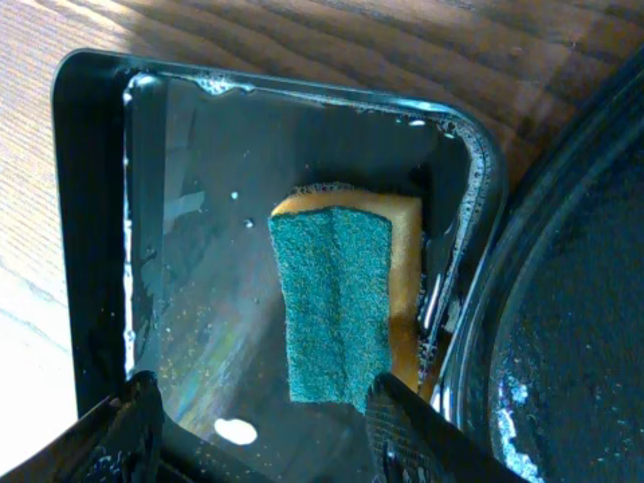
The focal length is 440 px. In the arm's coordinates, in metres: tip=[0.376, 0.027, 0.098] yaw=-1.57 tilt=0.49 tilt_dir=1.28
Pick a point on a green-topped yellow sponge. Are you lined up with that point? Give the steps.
Green-topped yellow sponge: at (336, 309)
Where the gripper would land: (355, 278)
Gap right in the image ≈ -0.007 m
Gap up in the image ≈ -0.014 m
Image right, in the arm's axes = (cos(yaw), sin(yaw)) = (cos(-1.57), sin(-1.57)) = (0.001, -1.000)
Image up, in the arm's axes = (-sin(yaw), cos(yaw)) = (1.000, 0.001)
Move = gap right × image right + gap up × image up = -0.007 × (0.001, -1.000) + (-0.014) × (1.000, 0.001) = (-0.014, 0.007) m
Goal = tip + move = (0.376, 0.027) + (-0.014, 0.007) = (0.362, 0.034) m
Distance to move = √((-0.014)² + 0.007²) = 0.016 m
Lined up (within 0.02 m)? 0.016 < 0.02, so yes
